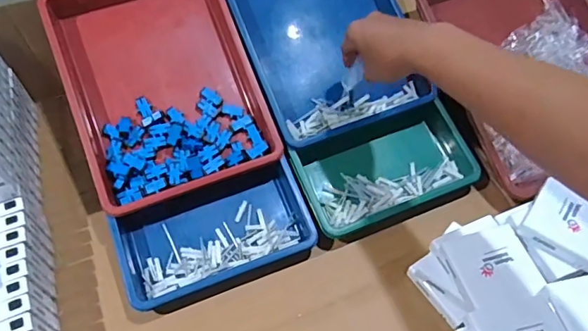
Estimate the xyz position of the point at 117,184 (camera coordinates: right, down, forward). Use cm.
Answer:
(-22.2, 2.4, 59.4)

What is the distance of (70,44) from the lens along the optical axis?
64.2 centimetres

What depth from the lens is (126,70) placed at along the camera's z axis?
2.103ft

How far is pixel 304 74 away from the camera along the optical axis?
0.69 metres

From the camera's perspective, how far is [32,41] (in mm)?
671

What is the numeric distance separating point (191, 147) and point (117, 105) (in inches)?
4.66

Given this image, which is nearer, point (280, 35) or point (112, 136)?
point (112, 136)

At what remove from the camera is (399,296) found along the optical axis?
23.08 inches

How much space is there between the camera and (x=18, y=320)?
487 millimetres

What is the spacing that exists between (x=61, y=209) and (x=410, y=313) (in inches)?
19.02

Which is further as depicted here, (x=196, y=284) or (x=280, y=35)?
(x=280, y=35)

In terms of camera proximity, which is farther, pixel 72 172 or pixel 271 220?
pixel 72 172

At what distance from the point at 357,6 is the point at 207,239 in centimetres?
40.3

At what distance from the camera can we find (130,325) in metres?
0.57

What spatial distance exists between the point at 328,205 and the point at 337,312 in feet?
0.45

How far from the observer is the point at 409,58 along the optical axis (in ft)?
1.53

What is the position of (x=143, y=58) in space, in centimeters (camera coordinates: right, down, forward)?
(-20.8, -14.8, 65.4)

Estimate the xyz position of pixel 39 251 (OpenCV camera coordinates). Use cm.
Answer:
(-31.0, 10.5, 57.5)

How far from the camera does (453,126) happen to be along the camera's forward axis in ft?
2.17

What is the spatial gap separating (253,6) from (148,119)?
0.750 ft

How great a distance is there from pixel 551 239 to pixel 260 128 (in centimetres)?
37.2
